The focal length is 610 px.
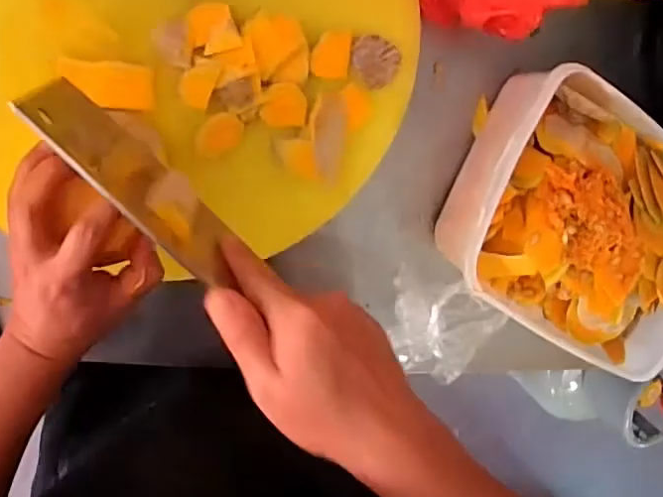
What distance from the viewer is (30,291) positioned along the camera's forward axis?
0.354 meters

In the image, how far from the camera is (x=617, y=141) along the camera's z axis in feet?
1.754

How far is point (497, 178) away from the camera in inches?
18.98

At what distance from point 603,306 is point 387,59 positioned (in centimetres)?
29.4

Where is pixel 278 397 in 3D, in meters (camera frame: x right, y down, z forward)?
(-0.026, 0.077, 0.309)

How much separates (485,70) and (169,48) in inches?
13.81

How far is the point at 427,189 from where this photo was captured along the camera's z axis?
57.1cm

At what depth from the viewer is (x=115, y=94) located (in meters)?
0.434

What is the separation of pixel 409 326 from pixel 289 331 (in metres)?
0.293

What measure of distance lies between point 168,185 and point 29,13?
189mm

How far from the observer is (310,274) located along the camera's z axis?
573 mm

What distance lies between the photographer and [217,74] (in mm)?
445

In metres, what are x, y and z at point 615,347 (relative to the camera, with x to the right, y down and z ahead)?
(0.326, 0.108, 0.633)

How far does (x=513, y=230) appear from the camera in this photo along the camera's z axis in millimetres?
520

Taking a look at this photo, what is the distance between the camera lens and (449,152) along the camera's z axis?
0.580 metres

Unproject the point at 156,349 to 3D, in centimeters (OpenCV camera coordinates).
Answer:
(-16.2, 9.5, 55.0)

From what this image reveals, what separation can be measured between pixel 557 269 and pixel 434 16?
9.34 inches
